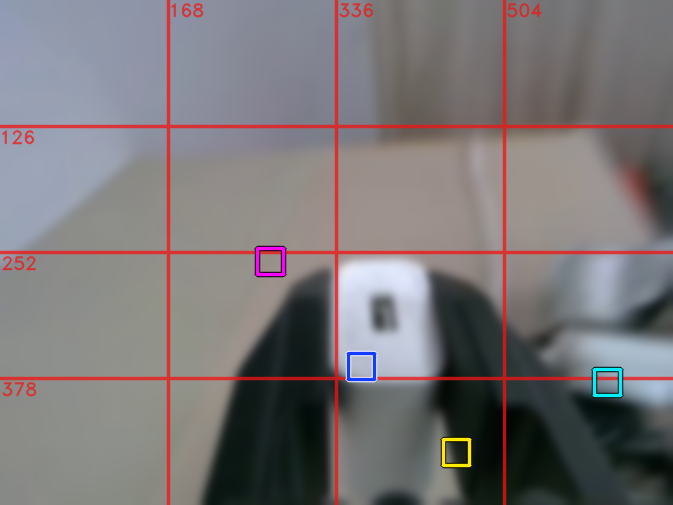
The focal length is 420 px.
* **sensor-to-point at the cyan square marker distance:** 6.8 inches
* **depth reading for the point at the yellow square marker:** 2.8 inches
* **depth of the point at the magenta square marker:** 18.3 inches
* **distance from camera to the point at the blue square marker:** 2.9 inches
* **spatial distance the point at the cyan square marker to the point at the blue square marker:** 6.0 inches
